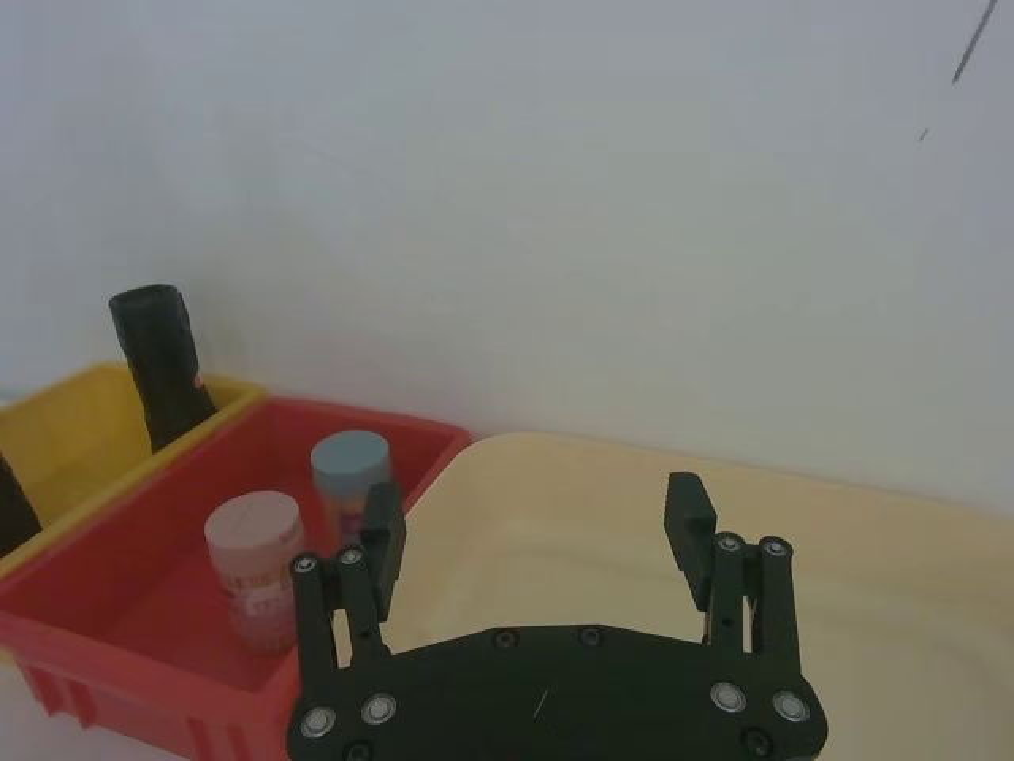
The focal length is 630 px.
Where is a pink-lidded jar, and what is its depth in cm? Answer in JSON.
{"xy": [255, 531], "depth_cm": 32.7}
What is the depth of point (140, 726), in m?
0.295
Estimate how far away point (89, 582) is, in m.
0.350
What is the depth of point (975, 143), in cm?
28.9
